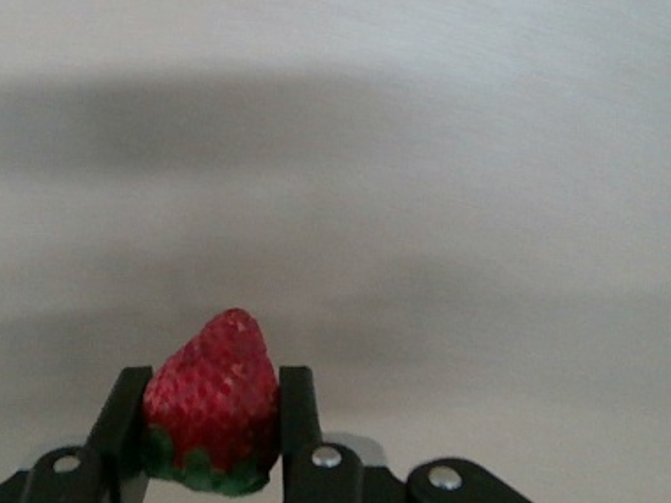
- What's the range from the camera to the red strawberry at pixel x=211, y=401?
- Approximately 14.2 centimeters.
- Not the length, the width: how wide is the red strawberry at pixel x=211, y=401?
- Around 2.9 centimeters across.
